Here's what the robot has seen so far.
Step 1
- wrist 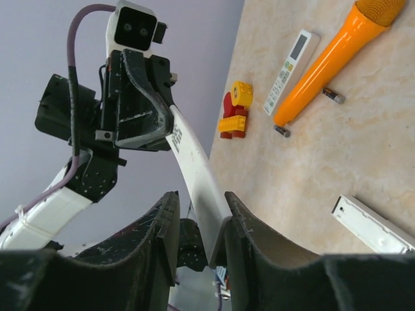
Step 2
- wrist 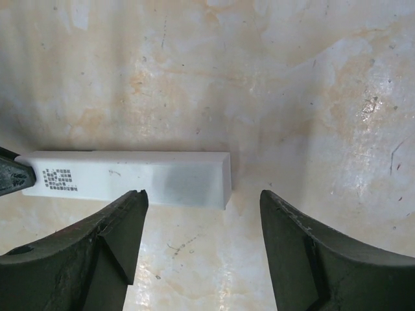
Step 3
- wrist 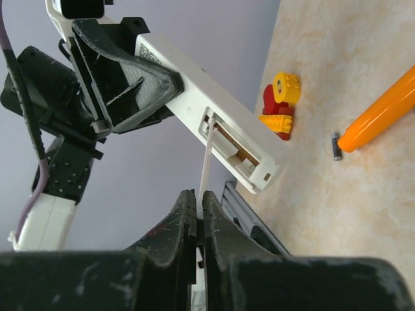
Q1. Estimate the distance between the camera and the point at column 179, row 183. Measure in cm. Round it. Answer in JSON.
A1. {"estimate_cm": 76}

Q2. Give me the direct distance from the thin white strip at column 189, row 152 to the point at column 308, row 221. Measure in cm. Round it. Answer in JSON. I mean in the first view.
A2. {"estimate_cm": 28}

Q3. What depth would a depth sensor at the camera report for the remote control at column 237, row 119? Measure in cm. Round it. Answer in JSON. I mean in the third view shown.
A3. {"estimate_cm": 17}

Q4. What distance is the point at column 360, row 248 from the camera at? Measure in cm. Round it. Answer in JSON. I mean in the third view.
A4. {"estimate_cm": 36}

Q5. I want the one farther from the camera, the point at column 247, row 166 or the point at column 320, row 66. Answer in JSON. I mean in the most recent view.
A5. {"estimate": "point at column 320, row 66"}

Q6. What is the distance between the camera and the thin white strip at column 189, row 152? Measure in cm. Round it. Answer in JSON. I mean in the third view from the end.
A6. {"estimate_cm": 19}

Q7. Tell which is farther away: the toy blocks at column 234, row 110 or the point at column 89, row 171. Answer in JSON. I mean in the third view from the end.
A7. {"estimate": "toy blocks at column 234, row 110"}

